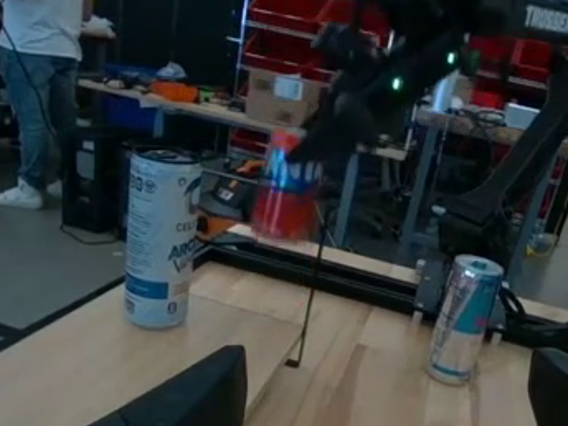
From the tips of the fingers, how far is it to the white can @ (164, 170), in inches? Just the number.
14.9
